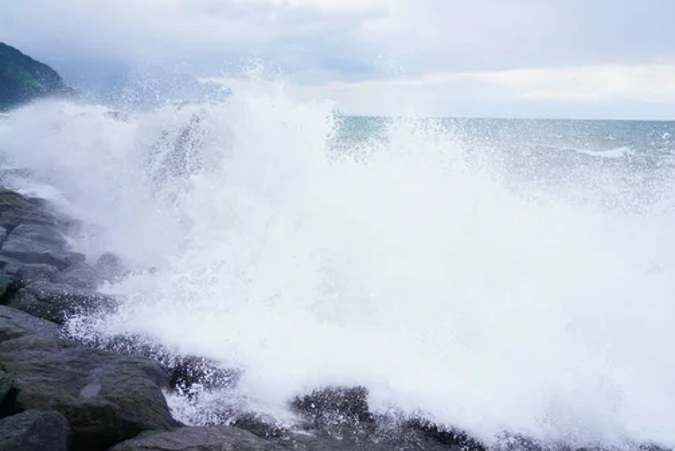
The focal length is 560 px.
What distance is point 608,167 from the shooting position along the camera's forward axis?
22.9 m

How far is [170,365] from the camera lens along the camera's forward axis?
16.5ft

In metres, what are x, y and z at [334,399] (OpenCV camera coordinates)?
(-0.03, 1.43, 4.59)

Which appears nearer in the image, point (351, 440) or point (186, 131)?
point (351, 440)

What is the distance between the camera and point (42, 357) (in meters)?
4.36

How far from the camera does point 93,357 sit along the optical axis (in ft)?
14.9

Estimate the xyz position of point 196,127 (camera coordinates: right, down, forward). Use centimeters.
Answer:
(-236, -166, 951)

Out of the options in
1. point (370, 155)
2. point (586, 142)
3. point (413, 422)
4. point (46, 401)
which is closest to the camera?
point (46, 401)

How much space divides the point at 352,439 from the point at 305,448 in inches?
17.8

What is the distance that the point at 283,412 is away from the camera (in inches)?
174

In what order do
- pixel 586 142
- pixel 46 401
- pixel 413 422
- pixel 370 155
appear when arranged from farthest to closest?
1. pixel 586 142
2. pixel 370 155
3. pixel 413 422
4. pixel 46 401

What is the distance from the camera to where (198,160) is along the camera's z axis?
9.05 meters

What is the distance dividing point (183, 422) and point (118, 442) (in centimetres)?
64

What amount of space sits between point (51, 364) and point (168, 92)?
32.2 feet

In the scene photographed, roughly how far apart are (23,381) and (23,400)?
19 centimetres

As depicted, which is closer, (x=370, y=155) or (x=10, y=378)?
(x=10, y=378)

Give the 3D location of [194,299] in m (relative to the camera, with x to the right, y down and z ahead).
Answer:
(-1.60, 0.83, 6.33)

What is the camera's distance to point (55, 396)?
3.84 metres

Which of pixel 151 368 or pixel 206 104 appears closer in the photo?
pixel 151 368

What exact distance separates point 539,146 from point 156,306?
2677 centimetres

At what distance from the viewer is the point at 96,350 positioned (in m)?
4.70

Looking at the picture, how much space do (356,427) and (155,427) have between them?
1483 mm

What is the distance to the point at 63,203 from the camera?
12.7 meters
